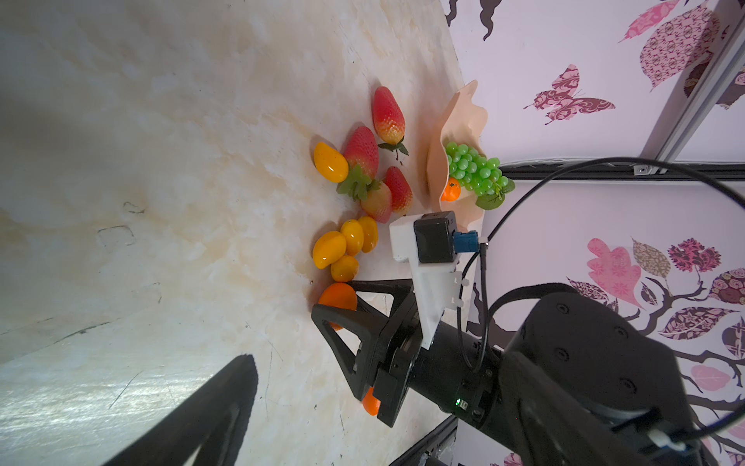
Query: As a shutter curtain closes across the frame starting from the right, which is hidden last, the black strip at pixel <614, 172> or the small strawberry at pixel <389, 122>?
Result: the small strawberry
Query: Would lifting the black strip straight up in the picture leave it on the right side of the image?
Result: yes
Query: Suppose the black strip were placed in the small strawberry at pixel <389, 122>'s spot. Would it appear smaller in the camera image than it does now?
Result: no
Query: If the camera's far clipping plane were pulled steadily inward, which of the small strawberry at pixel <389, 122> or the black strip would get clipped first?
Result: the black strip
